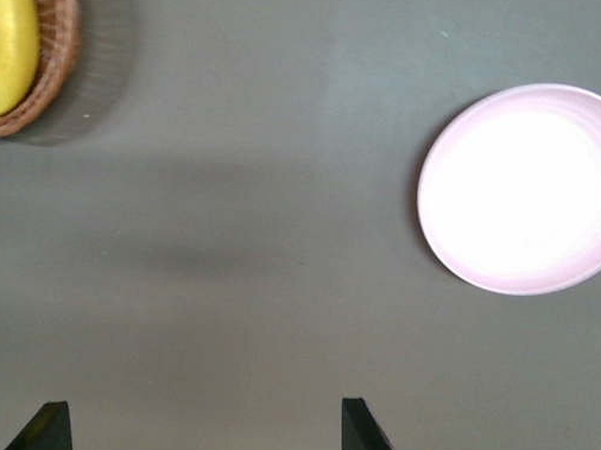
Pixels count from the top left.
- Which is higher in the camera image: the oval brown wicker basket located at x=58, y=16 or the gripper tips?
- The oval brown wicker basket located at x=58, y=16 is higher in the camera image.
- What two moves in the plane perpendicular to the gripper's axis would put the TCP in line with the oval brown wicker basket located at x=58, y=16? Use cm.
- It's 15.0 centimeters to the left and 23.5 centimeters up.
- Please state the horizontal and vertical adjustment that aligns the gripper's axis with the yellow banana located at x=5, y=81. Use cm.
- In the gripper's own frame, pointing the fingers straight at the yellow banana located at x=5, y=81 calls for a shift of 21.2 centimeters to the left and 18.1 centimeters up.
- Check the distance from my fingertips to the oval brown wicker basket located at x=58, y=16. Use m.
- About 0.398 meters straight-line.
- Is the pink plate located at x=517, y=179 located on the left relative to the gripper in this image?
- no
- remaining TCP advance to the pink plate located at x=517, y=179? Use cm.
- 28.1 centimeters.
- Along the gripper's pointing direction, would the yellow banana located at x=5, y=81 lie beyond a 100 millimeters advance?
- yes
